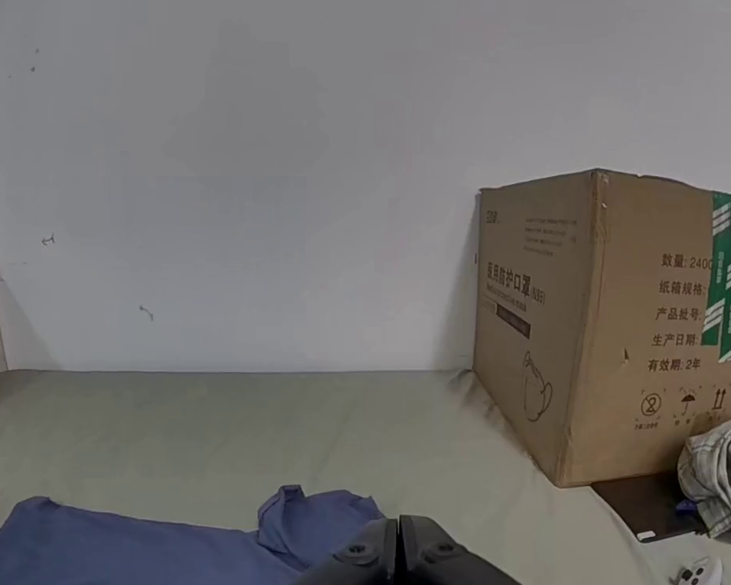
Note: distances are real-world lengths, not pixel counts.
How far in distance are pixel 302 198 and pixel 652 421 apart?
0.946m

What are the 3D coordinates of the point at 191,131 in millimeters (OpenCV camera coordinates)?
(-471, -435, 1110)

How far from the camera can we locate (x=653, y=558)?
0.425 m

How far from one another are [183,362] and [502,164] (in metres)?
1.043

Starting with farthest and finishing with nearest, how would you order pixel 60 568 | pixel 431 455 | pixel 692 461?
pixel 431 455 > pixel 692 461 > pixel 60 568

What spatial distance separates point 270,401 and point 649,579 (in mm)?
829

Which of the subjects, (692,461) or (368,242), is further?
(368,242)

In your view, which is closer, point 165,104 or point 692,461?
point 692,461

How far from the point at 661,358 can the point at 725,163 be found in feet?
3.506

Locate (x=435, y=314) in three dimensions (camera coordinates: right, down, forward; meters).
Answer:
(0.192, 0.058, 1.210)

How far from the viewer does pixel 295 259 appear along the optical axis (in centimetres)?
117.3

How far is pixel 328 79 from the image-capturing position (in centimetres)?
109.6

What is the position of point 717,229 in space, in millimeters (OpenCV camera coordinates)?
(547, -111, 553)

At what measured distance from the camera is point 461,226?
3.835 ft

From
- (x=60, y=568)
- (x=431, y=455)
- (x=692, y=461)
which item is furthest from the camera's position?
(x=431, y=455)

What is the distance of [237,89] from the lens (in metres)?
1.094

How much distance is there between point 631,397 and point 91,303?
4.465 ft

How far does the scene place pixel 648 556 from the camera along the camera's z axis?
430 millimetres

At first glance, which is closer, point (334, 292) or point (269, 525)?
point (269, 525)

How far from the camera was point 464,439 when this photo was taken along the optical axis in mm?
804

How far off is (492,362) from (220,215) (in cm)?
79.2

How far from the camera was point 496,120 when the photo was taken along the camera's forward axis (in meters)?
1.120

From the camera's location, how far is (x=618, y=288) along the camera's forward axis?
0.569m
